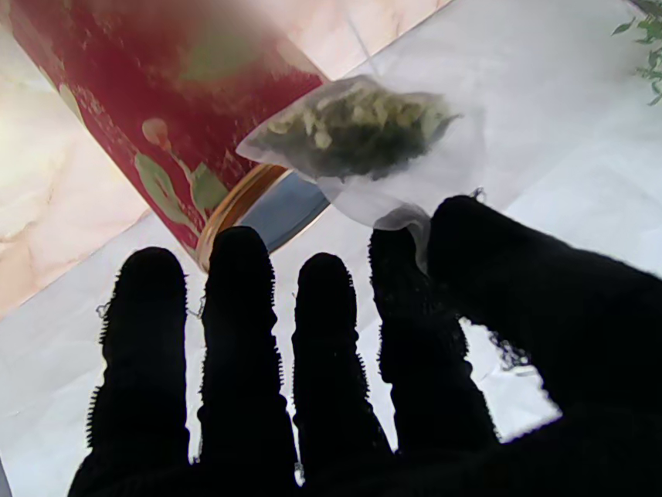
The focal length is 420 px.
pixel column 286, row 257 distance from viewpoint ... 42.3 cm
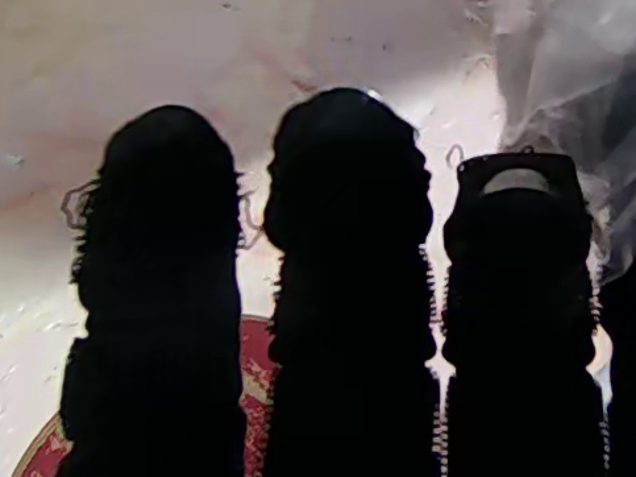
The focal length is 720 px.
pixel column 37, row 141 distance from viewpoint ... 18.1 cm
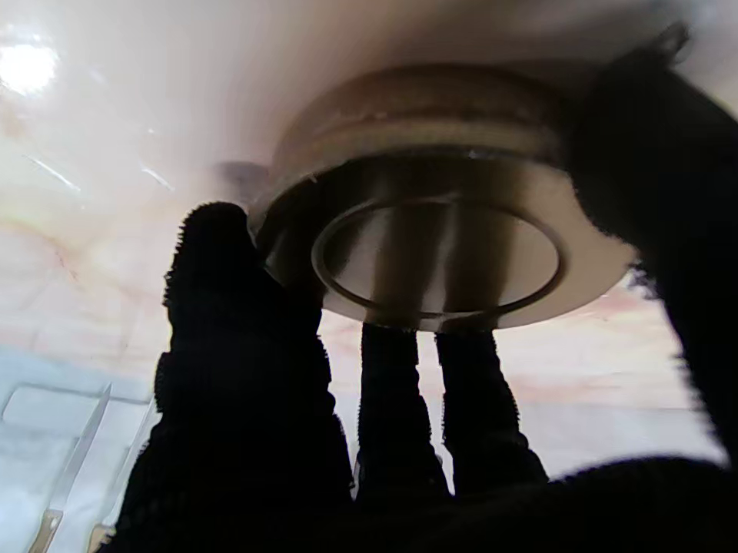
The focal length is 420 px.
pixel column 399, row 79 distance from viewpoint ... 8.1 cm
